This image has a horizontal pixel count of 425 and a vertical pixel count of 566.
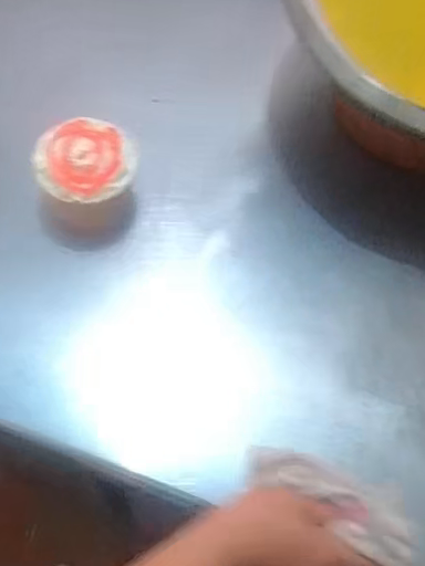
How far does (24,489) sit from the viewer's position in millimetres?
1169

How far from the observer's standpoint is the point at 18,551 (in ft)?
3.751

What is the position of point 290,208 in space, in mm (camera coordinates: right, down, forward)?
(68, -64, 557)

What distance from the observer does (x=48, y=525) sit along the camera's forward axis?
1164mm

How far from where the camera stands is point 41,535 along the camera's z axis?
3.802 feet

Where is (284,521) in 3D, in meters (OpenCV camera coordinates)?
(0.047, 0.159, 0.398)

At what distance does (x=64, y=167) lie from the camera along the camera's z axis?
0.478 metres

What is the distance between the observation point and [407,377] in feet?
1.623

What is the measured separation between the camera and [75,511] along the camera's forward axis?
3.864ft

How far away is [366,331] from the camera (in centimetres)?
51.4

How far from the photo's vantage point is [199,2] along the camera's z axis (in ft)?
2.493
